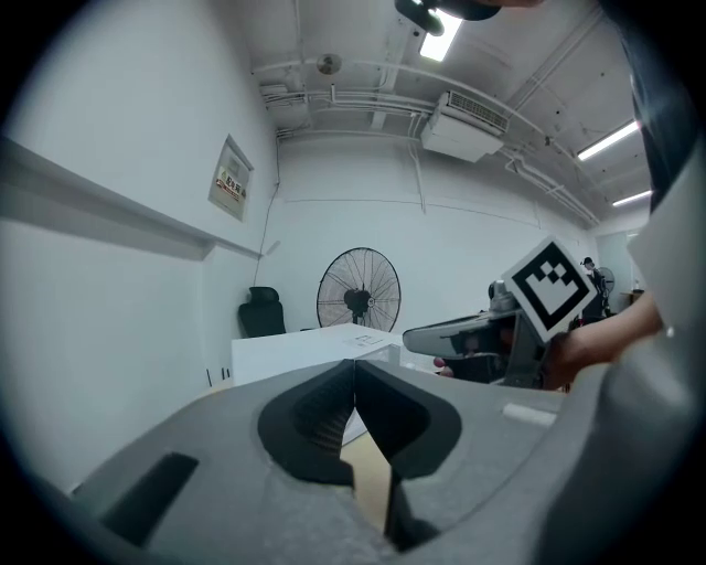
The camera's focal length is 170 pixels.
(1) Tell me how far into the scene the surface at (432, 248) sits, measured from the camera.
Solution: 1.82 m
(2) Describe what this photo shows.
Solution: A wide fisheye view from a gripper looks across a white-walled room with exposed pipes on the ceiling. A large round fan stands near the back wall, and a person's arm is on the right beside another gripper with a square black-and-white marker. The gripper's own dark jaws fill the lower part of the view.
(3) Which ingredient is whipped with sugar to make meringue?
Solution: Egg whites
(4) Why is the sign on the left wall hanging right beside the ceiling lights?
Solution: It isn't beside the ceiling lights; it is set on the left wall, well below the ceiling.
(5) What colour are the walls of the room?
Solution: White
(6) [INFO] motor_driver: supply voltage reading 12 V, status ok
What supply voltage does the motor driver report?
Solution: The motor driver reports a supply voltage of 12 V.
